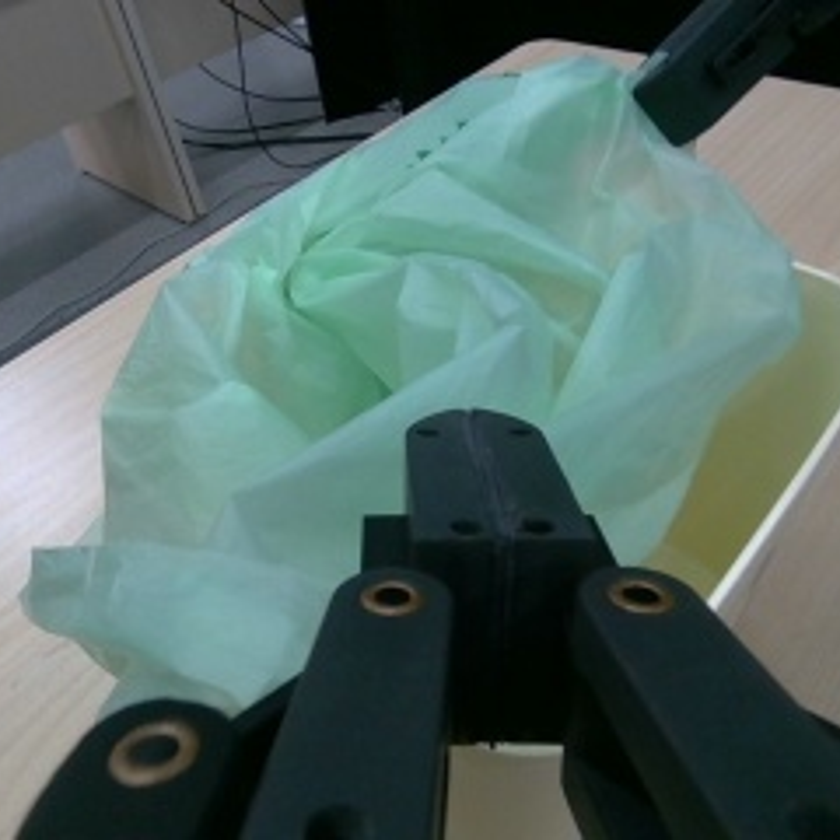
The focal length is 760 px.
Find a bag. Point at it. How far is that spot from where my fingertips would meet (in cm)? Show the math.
Where the fingertips would meet: pixel (468, 471), depth ≈ 11.4 cm
Bag: pixel (435, 299), depth ≈ 18.4 cm
Forward = object depth - fingertip depth = 18.4 - 11.4 = 7.0 cm
Right of the fingertips ≈ -0.2 cm
Down from the fingertips ≈ -3.7 cm
Straight-line distance = √(forward² + right² + down²) = √(7.0² + (-0.2)² + (-3.7)²) = 7.9 cm
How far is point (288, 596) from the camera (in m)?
0.14
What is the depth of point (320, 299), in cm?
19.8
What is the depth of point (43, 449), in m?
0.41
